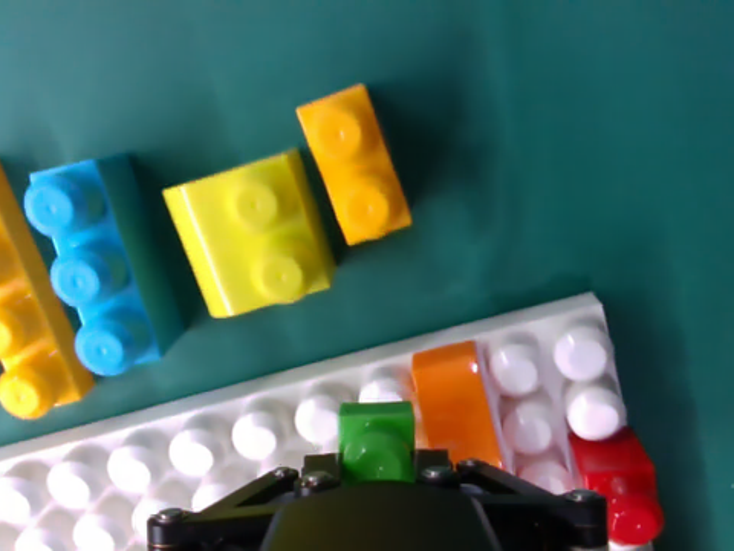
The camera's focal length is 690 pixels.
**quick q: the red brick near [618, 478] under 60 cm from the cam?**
yes

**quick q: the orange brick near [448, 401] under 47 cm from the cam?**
yes

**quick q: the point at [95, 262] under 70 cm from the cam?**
yes

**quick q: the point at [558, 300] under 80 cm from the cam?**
yes

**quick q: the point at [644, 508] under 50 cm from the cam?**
yes

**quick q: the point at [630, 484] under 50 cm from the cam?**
yes

